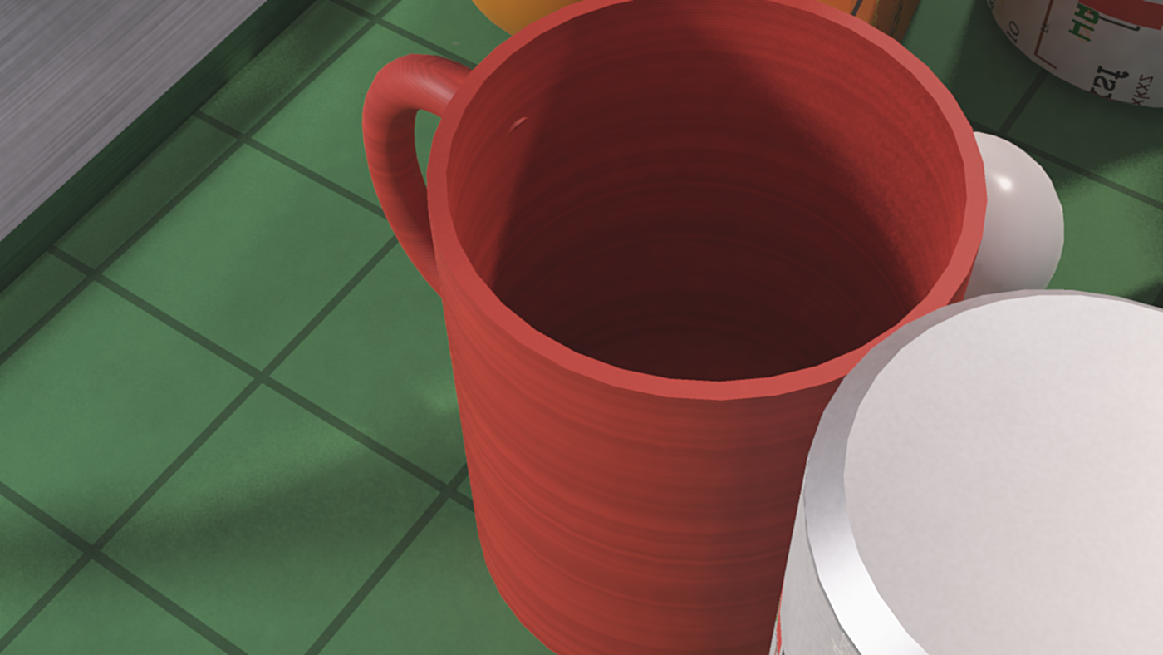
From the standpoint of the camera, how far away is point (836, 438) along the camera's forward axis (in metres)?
0.176

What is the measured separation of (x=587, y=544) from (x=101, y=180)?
0.176 meters

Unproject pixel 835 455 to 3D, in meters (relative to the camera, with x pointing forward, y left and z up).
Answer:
(0.175, -0.030, -0.015)

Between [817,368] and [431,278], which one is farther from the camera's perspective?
[431,278]

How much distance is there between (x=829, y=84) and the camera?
25.7 centimetres

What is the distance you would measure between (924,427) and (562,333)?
0.147m

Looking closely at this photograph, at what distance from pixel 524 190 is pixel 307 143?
4.62 inches

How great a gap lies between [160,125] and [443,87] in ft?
0.447

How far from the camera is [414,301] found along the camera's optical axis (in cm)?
34.2

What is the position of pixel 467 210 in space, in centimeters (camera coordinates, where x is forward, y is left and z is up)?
(25.0, 1.9, 1.9)

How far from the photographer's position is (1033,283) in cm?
30.9

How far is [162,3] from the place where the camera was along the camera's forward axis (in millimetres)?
384

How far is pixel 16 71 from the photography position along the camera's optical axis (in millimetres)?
370

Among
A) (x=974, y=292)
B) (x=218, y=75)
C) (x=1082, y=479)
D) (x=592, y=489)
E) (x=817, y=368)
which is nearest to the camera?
(x=1082, y=479)

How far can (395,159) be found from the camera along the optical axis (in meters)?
0.289

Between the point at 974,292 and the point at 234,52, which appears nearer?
the point at 974,292

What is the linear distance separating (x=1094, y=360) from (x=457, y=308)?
9.2 cm

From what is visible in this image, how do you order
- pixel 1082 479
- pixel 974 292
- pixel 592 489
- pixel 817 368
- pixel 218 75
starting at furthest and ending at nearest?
1. pixel 218 75
2. pixel 974 292
3. pixel 592 489
4. pixel 817 368
5. pixel 1082 479

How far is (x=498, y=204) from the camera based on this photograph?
0.869ft

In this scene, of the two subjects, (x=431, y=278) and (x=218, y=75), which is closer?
(x=431, y=278)

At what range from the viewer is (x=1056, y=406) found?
17.7 cm

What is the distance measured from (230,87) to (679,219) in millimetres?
144

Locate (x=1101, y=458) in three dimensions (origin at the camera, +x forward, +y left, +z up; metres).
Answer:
(0.172, -0.060, -0.015)
